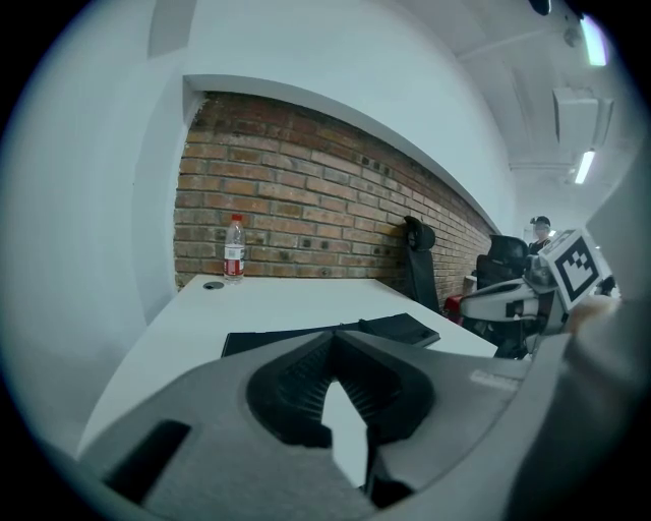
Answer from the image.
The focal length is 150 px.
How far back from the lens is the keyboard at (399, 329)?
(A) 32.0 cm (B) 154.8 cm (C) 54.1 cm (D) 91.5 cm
A
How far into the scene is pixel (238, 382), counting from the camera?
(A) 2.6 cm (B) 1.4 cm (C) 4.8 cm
C
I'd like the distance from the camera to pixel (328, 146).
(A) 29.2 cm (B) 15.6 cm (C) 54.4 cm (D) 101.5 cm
C
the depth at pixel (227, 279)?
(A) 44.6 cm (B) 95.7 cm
A
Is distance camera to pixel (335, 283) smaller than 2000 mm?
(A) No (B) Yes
B
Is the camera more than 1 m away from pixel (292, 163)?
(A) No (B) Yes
A
